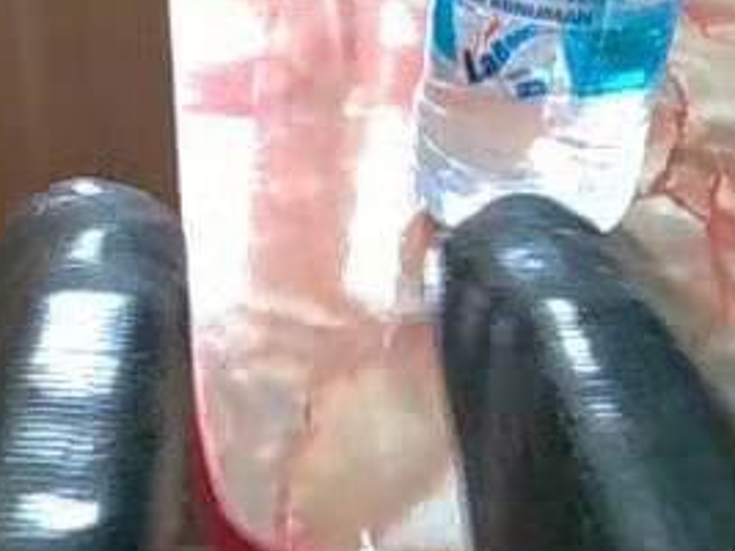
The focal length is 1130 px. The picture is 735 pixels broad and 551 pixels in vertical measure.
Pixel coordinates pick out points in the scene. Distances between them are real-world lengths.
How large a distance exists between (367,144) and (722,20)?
0.526ft

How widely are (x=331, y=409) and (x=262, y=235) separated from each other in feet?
0.200

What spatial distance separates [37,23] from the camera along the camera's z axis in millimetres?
1188

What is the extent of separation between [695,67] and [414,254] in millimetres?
146

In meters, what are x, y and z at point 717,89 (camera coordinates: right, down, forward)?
(0.106, -0.057, 0.349)

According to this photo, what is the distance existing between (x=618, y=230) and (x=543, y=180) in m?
0.041

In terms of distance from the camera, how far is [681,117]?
0.333 meters

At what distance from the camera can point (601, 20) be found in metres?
0.230

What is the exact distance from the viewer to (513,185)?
25.1 centimetres

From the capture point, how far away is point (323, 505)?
198 mm

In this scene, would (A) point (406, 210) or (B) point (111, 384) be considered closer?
(B) point (111, 384)

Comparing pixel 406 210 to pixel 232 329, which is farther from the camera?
pixel 406 210

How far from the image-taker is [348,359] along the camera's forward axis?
9.11 inches

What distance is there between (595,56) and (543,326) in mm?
164

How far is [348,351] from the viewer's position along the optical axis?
0.765 feet

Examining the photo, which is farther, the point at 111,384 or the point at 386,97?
the point at 386,97

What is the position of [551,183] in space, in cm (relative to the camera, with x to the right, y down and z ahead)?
(4.0, -2.1, 25.0)

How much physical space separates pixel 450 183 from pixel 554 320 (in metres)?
0.181

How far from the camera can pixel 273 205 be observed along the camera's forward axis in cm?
27.6

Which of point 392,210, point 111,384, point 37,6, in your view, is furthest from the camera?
point 37,6

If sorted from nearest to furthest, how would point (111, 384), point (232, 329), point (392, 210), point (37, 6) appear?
1. point (111, 384)
2. point (232, 329)
3. point (392, 210)
4. point (37, 6)

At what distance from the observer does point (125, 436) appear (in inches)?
2.52

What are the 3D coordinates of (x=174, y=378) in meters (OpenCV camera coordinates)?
(-0.013, 0.007, 0.074)
